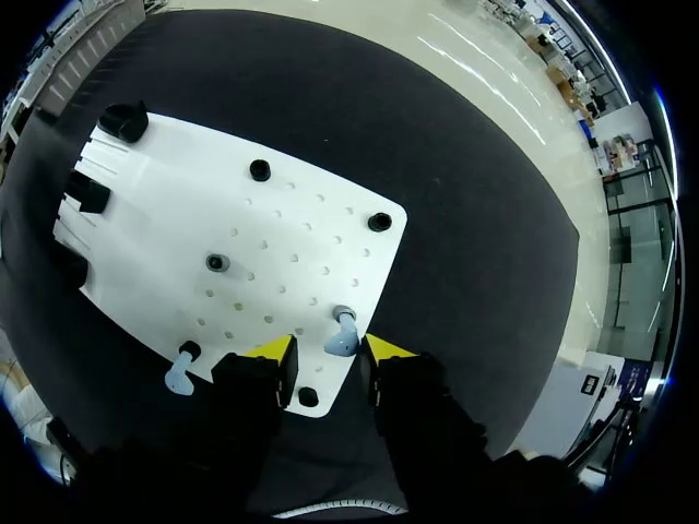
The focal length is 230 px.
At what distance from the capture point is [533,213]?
19.7 centimetres

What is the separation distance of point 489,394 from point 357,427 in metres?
0.151

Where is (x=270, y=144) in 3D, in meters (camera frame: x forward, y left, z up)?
(0.139, 0.045, 0.075)

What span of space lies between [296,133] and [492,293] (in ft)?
0.683

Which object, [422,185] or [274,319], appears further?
[422,185]

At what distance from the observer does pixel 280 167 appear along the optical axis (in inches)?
5.36

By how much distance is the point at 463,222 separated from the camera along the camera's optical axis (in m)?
0.169

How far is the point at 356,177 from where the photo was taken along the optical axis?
0.150m

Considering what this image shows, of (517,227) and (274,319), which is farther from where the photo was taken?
(517,227)

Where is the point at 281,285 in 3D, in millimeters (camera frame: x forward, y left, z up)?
(133, 33, -18)

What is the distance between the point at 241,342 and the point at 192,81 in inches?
8.43

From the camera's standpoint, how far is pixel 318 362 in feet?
0.444

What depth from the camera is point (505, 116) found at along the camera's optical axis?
202 millimetres

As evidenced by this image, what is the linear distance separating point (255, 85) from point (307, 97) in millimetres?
45

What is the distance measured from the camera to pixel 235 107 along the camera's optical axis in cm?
13.5

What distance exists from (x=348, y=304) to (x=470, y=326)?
11.3cm

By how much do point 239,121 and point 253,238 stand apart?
0.088 m

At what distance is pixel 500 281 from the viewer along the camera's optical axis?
0.177 metres

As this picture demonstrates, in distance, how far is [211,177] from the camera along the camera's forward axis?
12.7 centimetres

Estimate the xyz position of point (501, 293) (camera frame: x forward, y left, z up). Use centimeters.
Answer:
(17.7, -15.7, -3.6)

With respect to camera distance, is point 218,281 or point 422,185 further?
point 422,185
